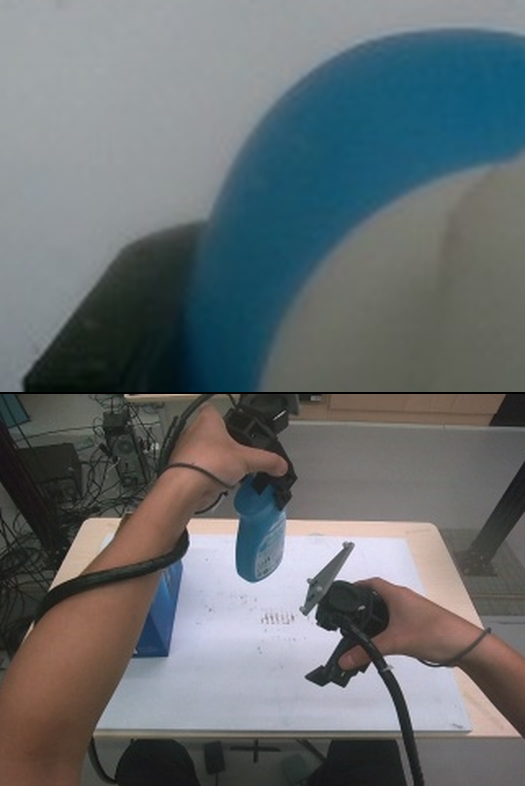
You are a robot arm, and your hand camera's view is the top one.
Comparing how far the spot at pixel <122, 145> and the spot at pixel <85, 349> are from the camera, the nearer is the spot at pixel <85, 349>.
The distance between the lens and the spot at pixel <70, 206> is 45.8cm.
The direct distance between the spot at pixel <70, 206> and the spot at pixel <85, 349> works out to 38.9cm.
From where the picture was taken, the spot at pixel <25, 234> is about 45.9cm away.
